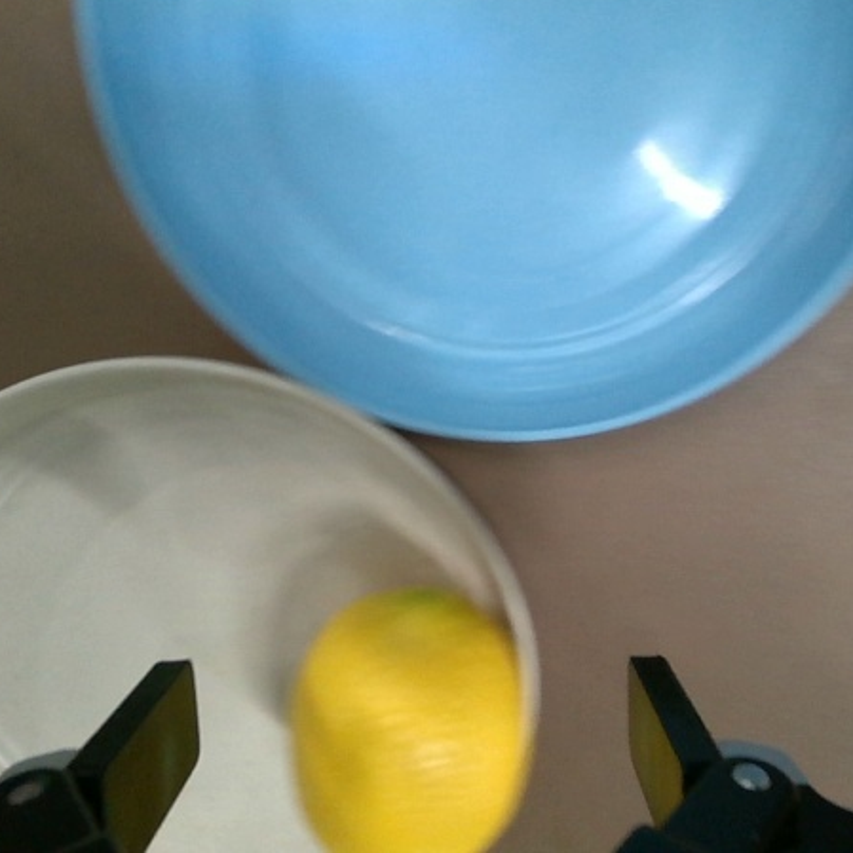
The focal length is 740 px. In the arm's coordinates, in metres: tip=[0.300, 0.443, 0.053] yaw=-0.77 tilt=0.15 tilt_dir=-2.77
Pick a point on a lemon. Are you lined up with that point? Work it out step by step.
Lemon: at (413, 717)
Going straight down, the gripper lands at: (421, 627)
Gap right in the image: about -0.001 m
Gap up in the image: about -0.015 m
Image right, in the arm's axes = (cos(yaw), sin(yaw)) = (cos(-0.77), sin(-0.77)) = (0.718, -0.696)
Image up, in the arm's axes = (-sin(yaw), cos(yaw)) = (0.696, 0.718)
Move = gap right * image right + gap up * image up = -0.001 * (0.718, -0.696) + (-0.015) * (0.696, 0.718) = (-0.011, -0.010) m
New position = tip + move = (0.300, 0.443) + (-0.011, -0.010) = (0.289, 0.433) m
Length of the move = sqrt((-0.011)^2 + (-0.010)^2) = 0.015 m
Lined up (within 0.02 m)? 0.015 < 0.02, so yes
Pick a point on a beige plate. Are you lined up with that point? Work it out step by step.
Beige plate: at (21, 511)
Going straight down, the gripper lands at: (421, 627)
Gap right in the image: about -0.121 m
Gap up in the image: about 0.014 m
Image right, in the arm's axes = (cos(yaw), sin(yaw)) = (cos(-0.77), sin(-0.77)) = (0.718, -0.696)
Image up, in the arm's axes = (-sin(yaw), cos(yaw)) = (0.696, 0.718)
Move = gap right * image right + gap up * image up = -0.121 * (0.718, -0.696) + 0.014 * (0.696, 0.718) = (-0.077, 0.094) m
New position = tip + move = (0.300, 0.443) + (-0.077, 0.094) = (0.223, 0.537) m
Length of the move = sqrt((-0.077)^2 + 0.094^2) = 0.122 m
Lined up (within 0.02 m)? 0.122 >= 0.02, so no
